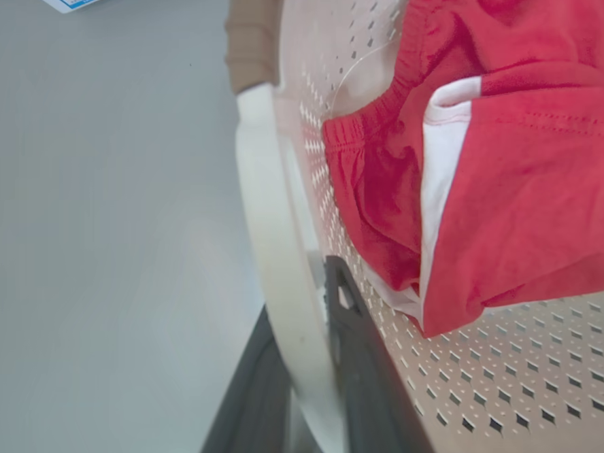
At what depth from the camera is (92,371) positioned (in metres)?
0.312

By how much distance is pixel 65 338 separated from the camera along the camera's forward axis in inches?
12.08

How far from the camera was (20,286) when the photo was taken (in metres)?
0.298

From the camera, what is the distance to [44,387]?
31.4cm

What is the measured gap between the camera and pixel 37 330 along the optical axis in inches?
12.01

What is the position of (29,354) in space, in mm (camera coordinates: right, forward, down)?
(-251, 309, 118)

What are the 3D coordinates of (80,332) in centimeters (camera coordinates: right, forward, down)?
(-20.0, 30.6, 9.6)

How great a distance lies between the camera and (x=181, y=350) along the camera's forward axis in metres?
0.302

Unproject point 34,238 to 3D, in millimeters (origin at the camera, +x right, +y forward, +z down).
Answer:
(-230, 288, 10)

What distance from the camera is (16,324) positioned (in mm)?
304

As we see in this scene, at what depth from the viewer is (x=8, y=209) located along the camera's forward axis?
0.930ft

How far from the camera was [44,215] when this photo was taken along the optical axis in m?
0.284
